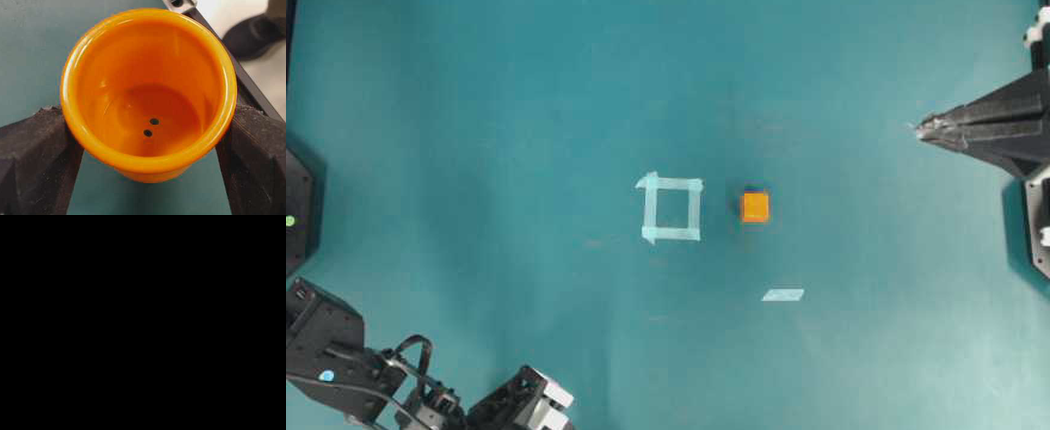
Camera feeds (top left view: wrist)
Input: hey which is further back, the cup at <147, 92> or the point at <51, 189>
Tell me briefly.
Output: The cup at <147, 92>, I'd say.
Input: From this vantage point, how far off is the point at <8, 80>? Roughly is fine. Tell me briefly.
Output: It's roughly 0.21 m from the lens.
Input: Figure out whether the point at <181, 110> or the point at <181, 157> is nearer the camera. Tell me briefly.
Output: The point at <181, 157> is nearer.
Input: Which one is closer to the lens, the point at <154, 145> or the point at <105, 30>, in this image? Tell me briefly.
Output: Pretty sure it's the point at <105, 30>.
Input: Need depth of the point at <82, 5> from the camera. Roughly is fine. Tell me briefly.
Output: The camera is 0.22 m from the point at <82, 5>.
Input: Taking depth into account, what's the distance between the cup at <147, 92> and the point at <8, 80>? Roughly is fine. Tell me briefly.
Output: It comes to 0.08 m.
